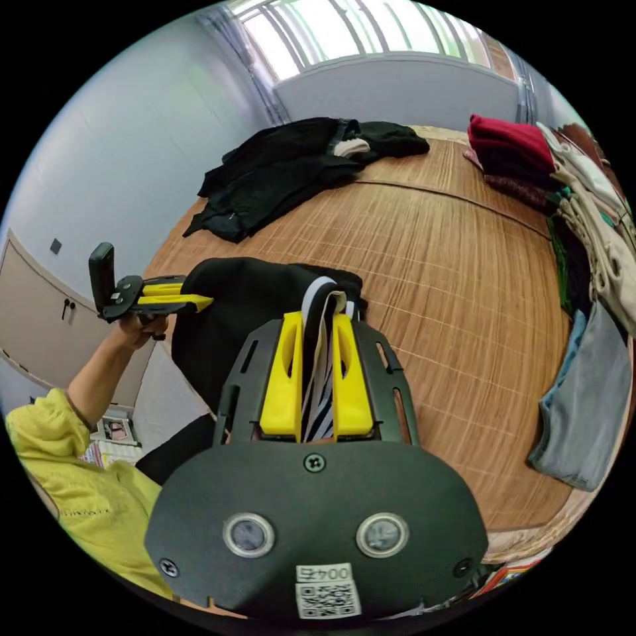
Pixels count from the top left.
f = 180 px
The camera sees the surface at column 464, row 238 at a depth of 29 centimetres.
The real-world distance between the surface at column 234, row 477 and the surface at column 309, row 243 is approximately 45 centimetres.
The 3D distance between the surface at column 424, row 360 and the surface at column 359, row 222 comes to 34 centimetres.
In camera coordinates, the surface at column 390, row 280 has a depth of 32 centimetres.
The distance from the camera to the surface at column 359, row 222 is 40 centimetres.
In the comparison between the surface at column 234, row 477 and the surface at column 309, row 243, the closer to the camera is the surface at column 234, row 477.
